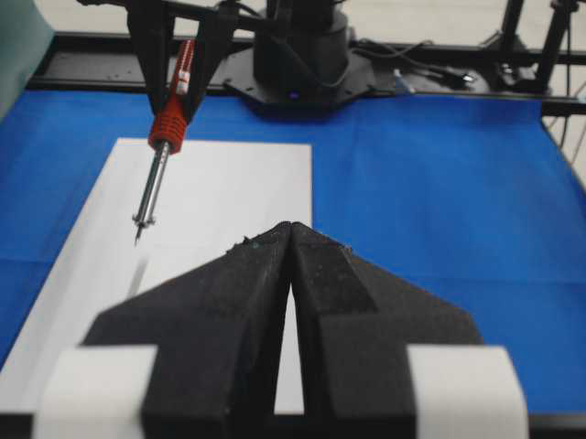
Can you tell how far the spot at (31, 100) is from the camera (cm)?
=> 65.5 centimeters
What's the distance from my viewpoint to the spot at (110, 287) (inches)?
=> 16.0 inches
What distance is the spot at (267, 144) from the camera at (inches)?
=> 22.9 inches
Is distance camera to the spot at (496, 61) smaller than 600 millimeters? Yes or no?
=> no
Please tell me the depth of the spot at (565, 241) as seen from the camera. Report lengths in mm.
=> 467 millimeters
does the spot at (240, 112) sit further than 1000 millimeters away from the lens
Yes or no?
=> no
